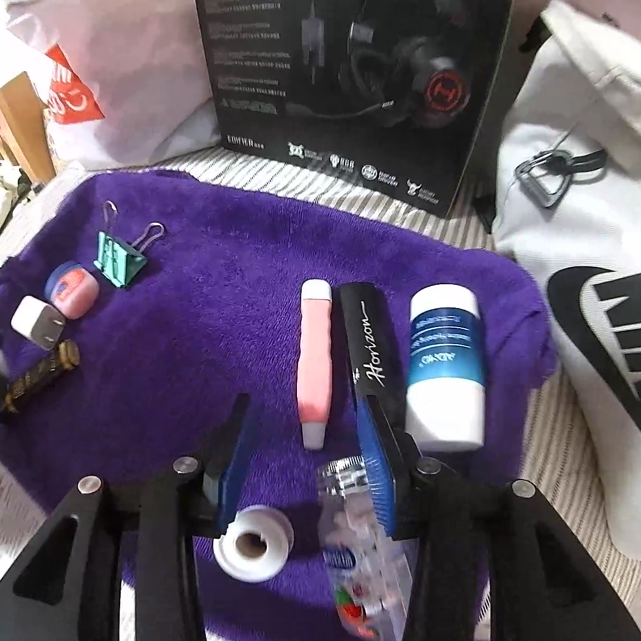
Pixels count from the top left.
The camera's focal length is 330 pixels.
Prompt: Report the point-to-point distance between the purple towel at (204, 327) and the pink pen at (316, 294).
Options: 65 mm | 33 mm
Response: 65 mm

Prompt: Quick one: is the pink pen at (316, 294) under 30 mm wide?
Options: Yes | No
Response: Yes

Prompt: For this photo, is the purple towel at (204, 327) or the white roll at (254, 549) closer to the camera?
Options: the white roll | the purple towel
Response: the white roll

